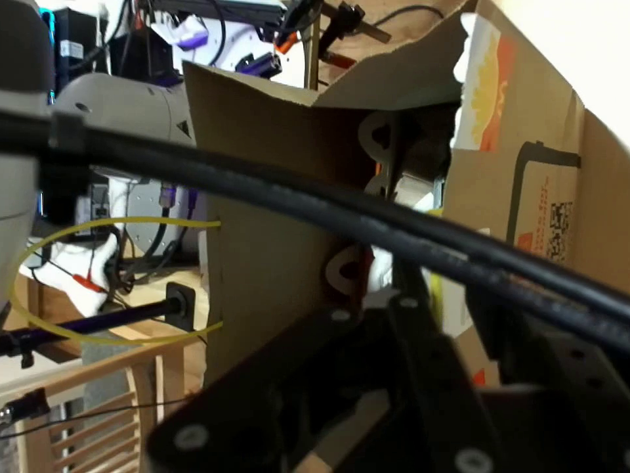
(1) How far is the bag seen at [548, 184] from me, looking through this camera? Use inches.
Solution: Maybe 15.8 inches.
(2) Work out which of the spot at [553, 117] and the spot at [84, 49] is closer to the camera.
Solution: the spot at [553, 117]
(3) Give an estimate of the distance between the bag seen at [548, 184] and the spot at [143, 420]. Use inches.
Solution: They're about 57.3 inches apart.
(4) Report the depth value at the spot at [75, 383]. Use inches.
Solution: 51.1 inches.
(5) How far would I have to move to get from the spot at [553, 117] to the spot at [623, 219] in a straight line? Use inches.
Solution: About 7.7 inches, straight-line.
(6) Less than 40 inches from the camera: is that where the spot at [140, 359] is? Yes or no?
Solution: no
